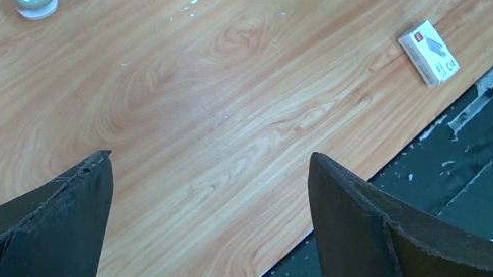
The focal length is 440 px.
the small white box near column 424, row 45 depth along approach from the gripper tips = 21 cm
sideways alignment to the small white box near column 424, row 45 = right 19 cm
